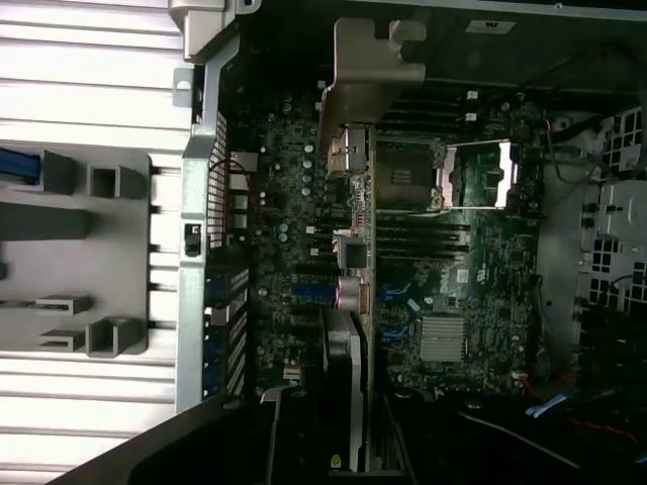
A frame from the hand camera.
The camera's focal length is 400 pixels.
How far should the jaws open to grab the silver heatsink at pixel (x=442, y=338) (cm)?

4.4

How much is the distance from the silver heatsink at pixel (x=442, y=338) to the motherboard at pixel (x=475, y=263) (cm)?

8.2

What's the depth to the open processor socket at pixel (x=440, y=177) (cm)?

38.2

